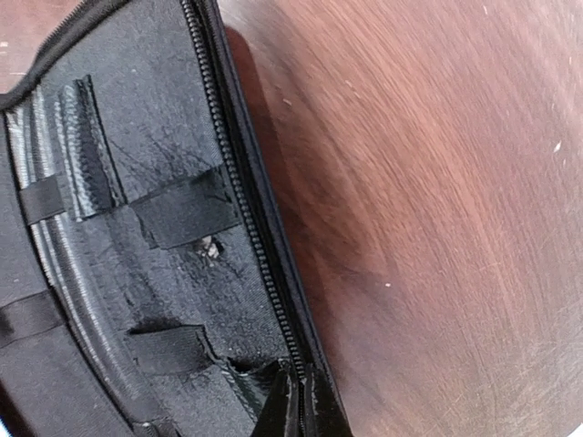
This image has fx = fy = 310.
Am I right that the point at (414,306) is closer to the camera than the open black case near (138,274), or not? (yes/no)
No
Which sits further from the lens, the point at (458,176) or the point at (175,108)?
point at (458,176)
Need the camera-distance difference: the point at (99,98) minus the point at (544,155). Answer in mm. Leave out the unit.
-22
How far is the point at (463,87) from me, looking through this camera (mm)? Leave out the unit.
105
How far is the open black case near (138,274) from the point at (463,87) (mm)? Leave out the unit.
143
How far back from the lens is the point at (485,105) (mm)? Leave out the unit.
106
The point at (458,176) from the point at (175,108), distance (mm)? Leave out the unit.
105
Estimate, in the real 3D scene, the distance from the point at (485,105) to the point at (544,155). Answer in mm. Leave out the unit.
40
